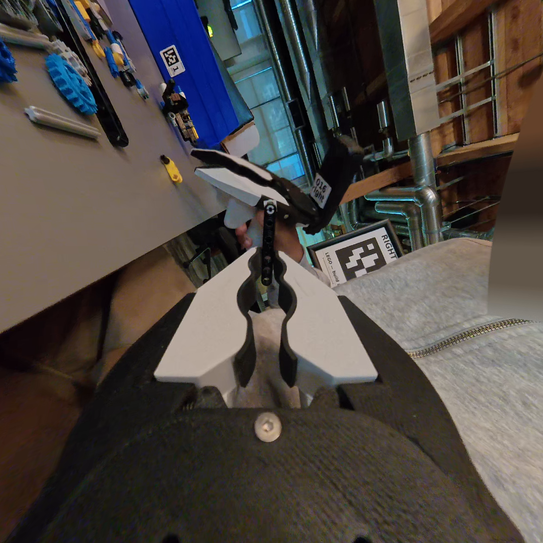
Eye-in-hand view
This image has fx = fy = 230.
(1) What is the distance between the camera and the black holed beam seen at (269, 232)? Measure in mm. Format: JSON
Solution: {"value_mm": 140}
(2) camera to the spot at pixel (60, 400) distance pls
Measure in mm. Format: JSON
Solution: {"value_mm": 106}
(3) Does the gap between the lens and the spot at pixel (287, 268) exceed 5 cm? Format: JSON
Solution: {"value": true}
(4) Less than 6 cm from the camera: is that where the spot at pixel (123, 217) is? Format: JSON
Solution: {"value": false}
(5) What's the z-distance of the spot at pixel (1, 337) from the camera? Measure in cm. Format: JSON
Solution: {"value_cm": 9.4}
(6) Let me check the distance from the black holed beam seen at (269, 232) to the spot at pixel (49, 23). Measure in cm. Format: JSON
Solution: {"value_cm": 13.8}
